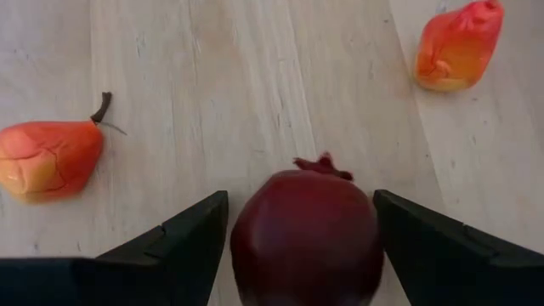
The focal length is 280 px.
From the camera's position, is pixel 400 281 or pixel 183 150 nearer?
pixel 400 281

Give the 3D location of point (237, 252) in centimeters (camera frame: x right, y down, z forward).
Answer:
(-1.1, 3.1, 8.7)

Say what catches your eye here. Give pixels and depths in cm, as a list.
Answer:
- stem [104, 105]: 11.7 cm
- dark red ball [307, 234]: 8.1 cm

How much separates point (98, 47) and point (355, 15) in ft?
0.385

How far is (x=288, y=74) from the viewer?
12.0 centimetres

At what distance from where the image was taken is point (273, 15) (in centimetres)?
12.5

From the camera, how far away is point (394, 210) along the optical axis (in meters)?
0.090

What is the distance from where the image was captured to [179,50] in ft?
0.400

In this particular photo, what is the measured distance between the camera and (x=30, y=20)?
124mm

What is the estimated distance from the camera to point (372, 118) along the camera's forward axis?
11.7cm

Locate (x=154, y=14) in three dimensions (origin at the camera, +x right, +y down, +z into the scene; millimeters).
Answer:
(-55, -64, 125)

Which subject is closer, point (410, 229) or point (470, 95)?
point (410, 229)

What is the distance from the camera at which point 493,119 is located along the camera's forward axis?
0.383 ft

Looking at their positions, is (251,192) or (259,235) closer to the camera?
(259,235)

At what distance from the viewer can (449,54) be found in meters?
0.104

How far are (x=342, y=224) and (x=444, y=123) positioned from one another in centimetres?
7.1

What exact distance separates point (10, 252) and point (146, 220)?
2.11 inches

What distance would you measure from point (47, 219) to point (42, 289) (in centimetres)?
9.5
